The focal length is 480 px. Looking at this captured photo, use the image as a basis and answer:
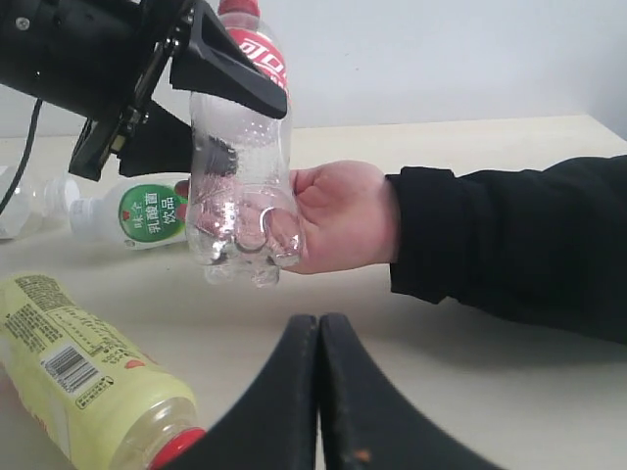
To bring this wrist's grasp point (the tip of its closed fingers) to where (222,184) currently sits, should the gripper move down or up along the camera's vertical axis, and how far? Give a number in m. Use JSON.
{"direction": "up", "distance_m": 0.049}

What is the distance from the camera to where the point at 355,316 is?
0.377 m

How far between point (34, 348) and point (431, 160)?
0.466 m

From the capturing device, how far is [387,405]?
0.077m

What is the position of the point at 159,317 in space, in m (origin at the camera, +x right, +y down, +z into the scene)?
(-0.120, 0.080, 0.381)

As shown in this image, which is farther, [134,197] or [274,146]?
[134,197]

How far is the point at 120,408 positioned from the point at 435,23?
1.829ft

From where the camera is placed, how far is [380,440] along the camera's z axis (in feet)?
0.221

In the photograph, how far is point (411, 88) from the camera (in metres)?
0.656

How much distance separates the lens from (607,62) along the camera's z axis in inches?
25.22

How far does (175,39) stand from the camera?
22.6cm

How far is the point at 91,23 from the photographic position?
22.0 cm

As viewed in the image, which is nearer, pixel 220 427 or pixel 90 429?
pixel 220 427

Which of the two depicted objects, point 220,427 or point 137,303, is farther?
point 137,303

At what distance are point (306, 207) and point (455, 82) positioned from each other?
17.32 inches

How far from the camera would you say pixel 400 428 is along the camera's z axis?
0.231ft

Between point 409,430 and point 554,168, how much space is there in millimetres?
294

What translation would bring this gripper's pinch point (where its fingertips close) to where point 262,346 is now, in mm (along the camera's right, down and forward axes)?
(-38, 62, 235)

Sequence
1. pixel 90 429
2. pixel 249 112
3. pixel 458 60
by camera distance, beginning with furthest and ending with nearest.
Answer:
1. pixel 458 60
2. pixel 249 112
3. pixel 90 429

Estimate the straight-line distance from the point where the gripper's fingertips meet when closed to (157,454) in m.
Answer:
0.146

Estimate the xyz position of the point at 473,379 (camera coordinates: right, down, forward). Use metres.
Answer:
(0.109, 0.111, 0.329)

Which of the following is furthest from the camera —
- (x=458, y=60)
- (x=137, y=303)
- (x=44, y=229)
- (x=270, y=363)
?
(x=458, y=60)

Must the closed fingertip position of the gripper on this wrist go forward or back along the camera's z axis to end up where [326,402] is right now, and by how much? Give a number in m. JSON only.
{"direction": "back", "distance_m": 0.025}

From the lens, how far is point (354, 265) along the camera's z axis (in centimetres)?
30.4

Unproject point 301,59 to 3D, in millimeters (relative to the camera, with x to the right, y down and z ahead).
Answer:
(-14, -203, 628)

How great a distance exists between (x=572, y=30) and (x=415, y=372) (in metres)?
0.512

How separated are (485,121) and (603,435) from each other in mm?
475
